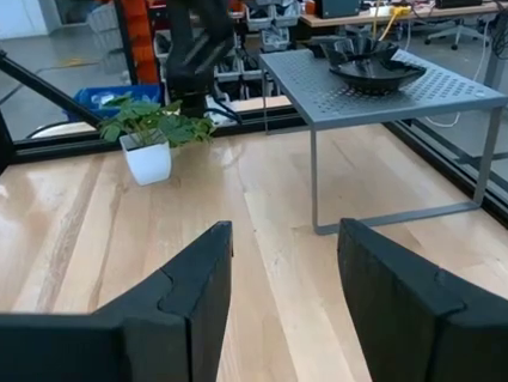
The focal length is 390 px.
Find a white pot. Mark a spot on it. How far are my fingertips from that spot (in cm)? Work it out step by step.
Where the fingertips would meet: at (282, 235), depth ≈ 10.9 cm
White pot: at (148, 159), depth ≈ 59.9 cm
Forward = object depth - fingertip depth = 59.9 - 10.9 = 49.0 cm
Right of the fingertips ≈ -16.0 cm
Down from the fingertips ≈ -3.3 cm
Distance = sqrt(forward^2 + right^2 + down^2) = sqrt(49.0^2 + (-16.0)^2 + (-3.3)^2) = 51.7 cm
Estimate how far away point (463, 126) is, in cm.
264.4
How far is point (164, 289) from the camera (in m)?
0.065
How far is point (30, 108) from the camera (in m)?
3.269
